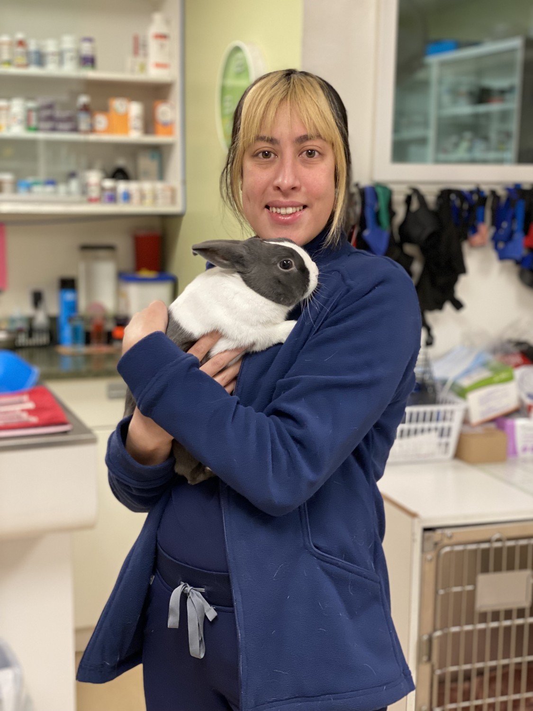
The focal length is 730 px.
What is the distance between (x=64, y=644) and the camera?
5.95 ft

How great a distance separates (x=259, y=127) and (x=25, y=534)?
1.13 m

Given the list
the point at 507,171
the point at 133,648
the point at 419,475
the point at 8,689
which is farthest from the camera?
the point at 507,171

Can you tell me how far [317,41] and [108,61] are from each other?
1538mm

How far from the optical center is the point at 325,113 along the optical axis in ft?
3.10

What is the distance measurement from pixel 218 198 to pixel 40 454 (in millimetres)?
711

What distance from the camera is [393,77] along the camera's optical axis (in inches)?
87.1

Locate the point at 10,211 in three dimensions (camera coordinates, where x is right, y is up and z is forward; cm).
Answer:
(-99, 56, 283)

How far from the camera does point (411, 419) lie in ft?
6.96

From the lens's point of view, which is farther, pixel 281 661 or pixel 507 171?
pixel 507 171

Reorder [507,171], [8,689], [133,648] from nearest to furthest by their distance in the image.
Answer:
1. [133,648]
2. [8,689]
3. [507,171]

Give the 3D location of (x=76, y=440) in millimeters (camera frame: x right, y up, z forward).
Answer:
(-433, -194, 1673)

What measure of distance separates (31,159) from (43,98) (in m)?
0.24

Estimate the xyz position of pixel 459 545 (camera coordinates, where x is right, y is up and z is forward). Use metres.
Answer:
(0.46, -0.45, 1.74)

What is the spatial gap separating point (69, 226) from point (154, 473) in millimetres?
2510

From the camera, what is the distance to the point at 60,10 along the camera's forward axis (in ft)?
9.64

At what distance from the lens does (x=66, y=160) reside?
9.56 feet

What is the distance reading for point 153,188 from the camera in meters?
3.04

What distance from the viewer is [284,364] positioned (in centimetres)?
90

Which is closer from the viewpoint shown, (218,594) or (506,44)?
(218,594)

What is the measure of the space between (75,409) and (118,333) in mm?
504

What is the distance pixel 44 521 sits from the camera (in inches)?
65.3

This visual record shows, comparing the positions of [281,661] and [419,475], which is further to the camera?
[419,475]
